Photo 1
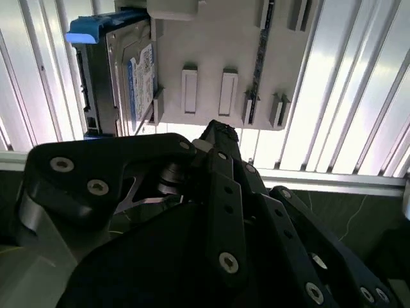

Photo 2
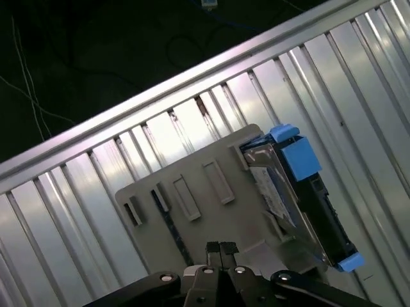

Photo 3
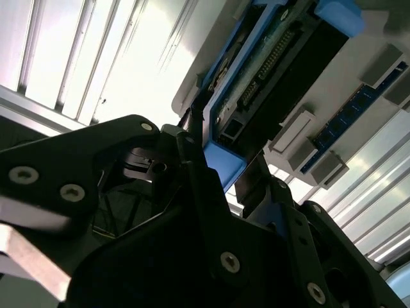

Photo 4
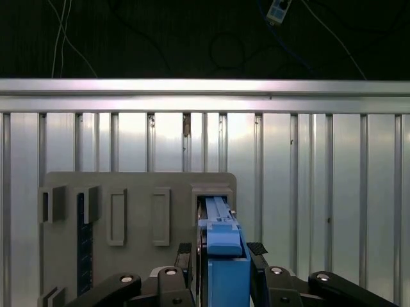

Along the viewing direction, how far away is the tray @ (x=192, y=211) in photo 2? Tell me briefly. The tray @ (x=192, y=211) in photo 2 sits 0.318 m from the camera.
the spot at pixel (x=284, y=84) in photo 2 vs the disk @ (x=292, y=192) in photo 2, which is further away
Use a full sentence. Of the two, the spot at pixel (x=284, y=84) in photo 2 and the disk @ (x=292, y=192) in photo 2, the farther is the spot at pixel (x=284, y=84) in photo 2.
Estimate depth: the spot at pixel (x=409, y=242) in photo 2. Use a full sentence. The spot at pixel (x=409, y=242) in photo 2 sits 0.336 m from the camera.
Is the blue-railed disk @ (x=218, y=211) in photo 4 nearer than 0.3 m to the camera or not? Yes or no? Yes
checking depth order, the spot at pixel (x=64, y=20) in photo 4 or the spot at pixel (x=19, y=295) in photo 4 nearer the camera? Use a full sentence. Looking at the spot at pixel (x=64, y=20) in photo 4 and the spot at pixel (x=19, y=295) in photo 4, the camera sits closer to the spot at pixel (x=19, y=295) in photo 4.
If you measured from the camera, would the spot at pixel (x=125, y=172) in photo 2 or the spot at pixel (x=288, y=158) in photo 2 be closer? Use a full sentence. Weighing the spot at pixel (x=125, y=172) in photo 2 against the spot at pixel (x=288, y=158) in photo 2 for camera distance, the nearer is the spot at pixel (x=288, y=158) in photo 2.
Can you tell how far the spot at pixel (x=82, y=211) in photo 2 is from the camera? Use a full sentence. The distance from the camera to the spot at pixel (x=82, y=211) in photo 2 comes out to 0.333 m.
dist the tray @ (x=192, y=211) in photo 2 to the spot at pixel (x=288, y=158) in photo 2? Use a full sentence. The Euclidean distance from the tray @ (x=192, y=211) in photo 2 to the spot at pixel (x=288, y=158) in photo 2 measures 0.173 m.
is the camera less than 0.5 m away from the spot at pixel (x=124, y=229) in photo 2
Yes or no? Yes
